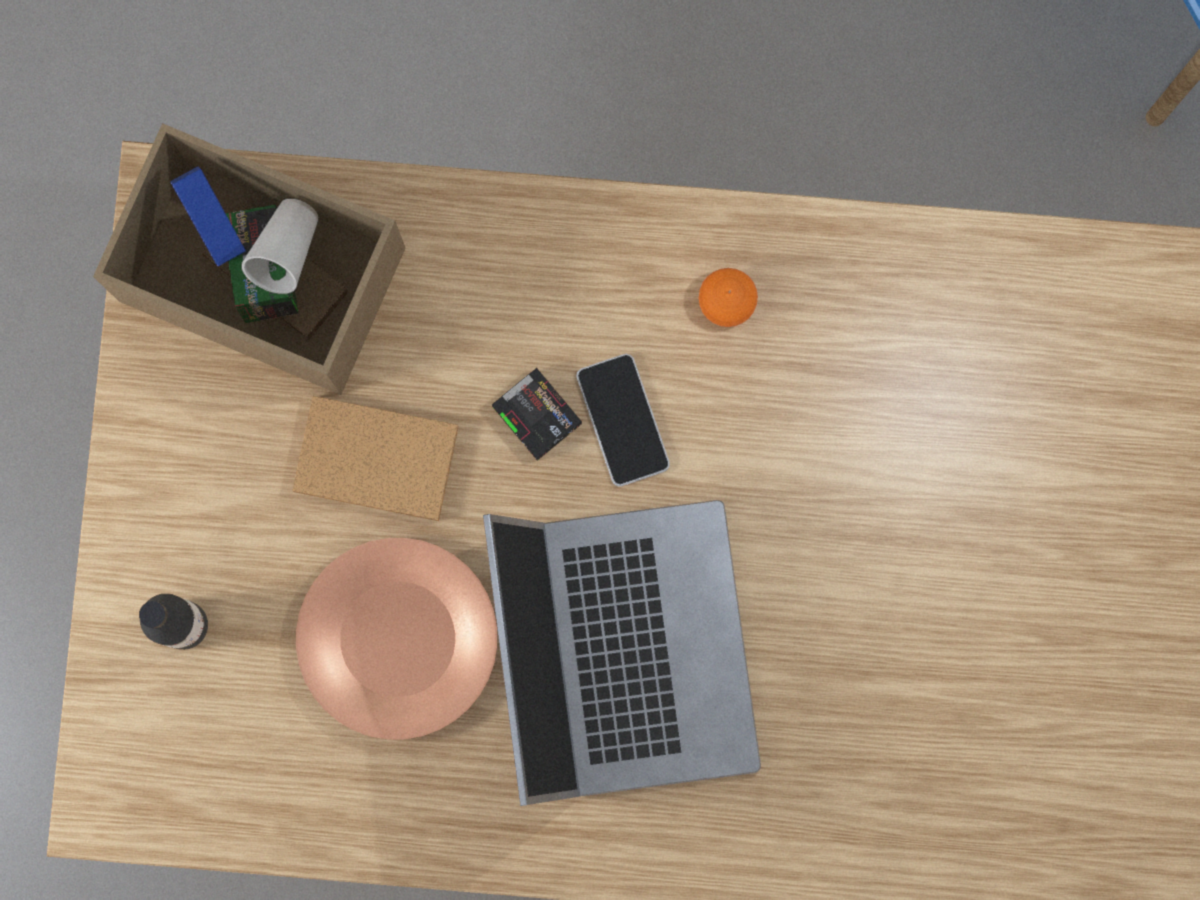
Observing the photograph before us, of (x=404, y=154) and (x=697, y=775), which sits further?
(x=404, y=154)

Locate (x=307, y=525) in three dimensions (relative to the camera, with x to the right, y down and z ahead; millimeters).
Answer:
(-358, 92, 3302)

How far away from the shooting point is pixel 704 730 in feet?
10.694

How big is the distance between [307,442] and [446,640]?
295mm

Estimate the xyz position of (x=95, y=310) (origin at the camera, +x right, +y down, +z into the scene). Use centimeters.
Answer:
(-74.5, -20.6, 398.5)

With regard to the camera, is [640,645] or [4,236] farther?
[4,236]

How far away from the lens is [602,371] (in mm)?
3315

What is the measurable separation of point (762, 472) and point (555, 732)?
1.354 feet

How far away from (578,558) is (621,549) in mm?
53

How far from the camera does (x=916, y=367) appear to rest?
3.323 m

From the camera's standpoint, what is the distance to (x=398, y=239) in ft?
10.689

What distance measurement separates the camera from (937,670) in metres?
3.279

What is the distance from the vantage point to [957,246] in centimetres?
334.1

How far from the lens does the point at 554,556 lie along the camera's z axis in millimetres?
3285

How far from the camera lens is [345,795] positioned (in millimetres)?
3263

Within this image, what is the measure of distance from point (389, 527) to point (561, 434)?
24.0 centimetres

